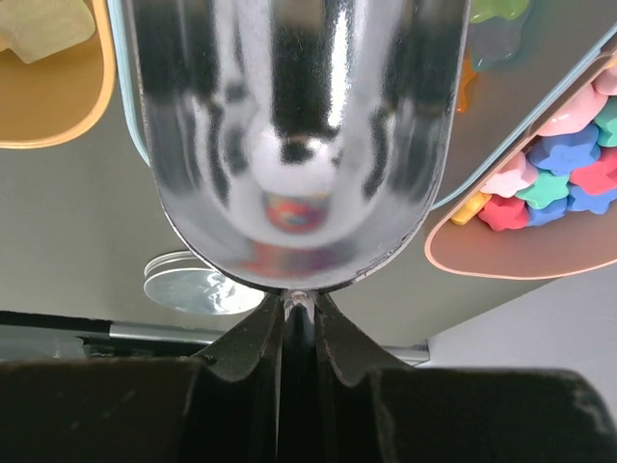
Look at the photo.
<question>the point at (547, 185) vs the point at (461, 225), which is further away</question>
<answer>the point at (461, 225)</answer>
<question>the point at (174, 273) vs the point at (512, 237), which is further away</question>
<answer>the point at (174, 273)</answer>
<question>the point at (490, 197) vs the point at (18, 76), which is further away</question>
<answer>the point at (490, 197)</answer>
